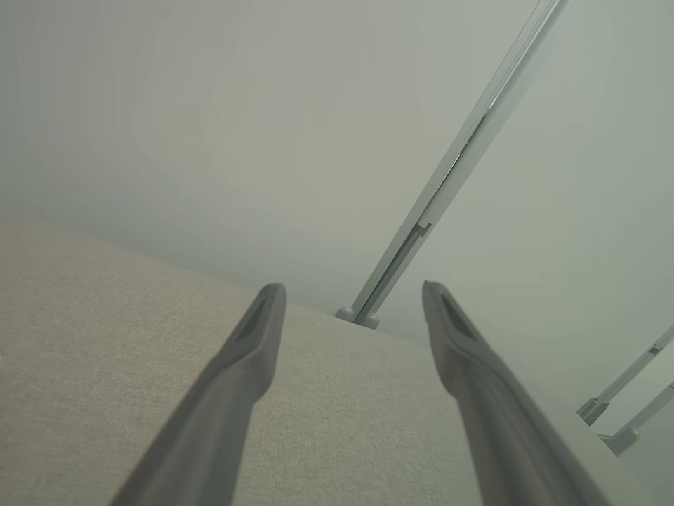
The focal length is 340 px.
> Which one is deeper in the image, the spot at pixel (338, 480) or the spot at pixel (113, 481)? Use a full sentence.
Of the spot at pixel (113, 481) and the spot at pixel (338, 480), the one sitting further away is the spot at pixel (338, 480).
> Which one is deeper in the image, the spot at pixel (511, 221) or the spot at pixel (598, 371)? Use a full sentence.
Of the spot at pixel (598, 371) and the spot at pixel (511, 221), the one sitting further away is the spot at pixel (598, 371).
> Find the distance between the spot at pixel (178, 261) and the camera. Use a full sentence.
The distance between the lens and the spot at pixel (178, 261) is 27.1 inches.
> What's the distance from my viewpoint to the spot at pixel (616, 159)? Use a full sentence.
The photo places the spot at pixel (616, 159) at a depth of 29.0 inches.
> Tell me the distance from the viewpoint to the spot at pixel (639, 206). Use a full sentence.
The spot at pixel (639, 206) lies at roughly 31.5 inches from the camera.
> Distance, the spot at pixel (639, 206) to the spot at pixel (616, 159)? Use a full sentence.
The direct distance between the spot at pixel (639, 206) and the spot at pixel (616, 159) works out to 6.5 inches.
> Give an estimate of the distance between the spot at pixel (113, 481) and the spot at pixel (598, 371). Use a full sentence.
The spot at pixel (113, 481) and the spot at pixel (598, 371) are 53.4 inches apart.
